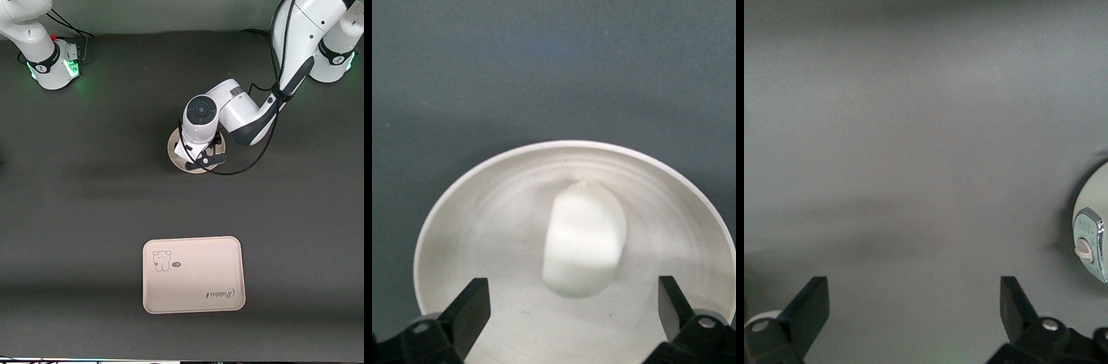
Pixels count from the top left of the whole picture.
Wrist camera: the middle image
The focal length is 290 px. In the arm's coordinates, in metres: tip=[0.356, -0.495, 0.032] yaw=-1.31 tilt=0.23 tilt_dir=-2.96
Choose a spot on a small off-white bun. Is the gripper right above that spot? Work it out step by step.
Small off-white bun: pixel (583, 242)
Where the gripper would land: (577, 269)
Error right in the image: about 0.004 m
Error up in the image: about 0.020 m
Image right, in the arm's axes = (cos(yaw), sin(yaw)) = (cos(-1.31), sin(-1.31)) = (0.258, -0.966)
Image up, in the arm's axes = (-sin(yaw), cos(yaw)) = (0.966, 0.258)
Move = error right * image right + error up * image up = 0.004 * (0.258, -0.966) + 0.020 * (0.966, 0.258) = (0.020, 0.001) m
New position = tip + move = (0.356, -0.495) + (0.020, 0.001) = (0.376, -0.494) m
Length of the move = sqrt(0.020^2 + 0.001^2) = 0.02002 m
Lined up (within 0.02 m)? 0.02002 >= 0.02, so no
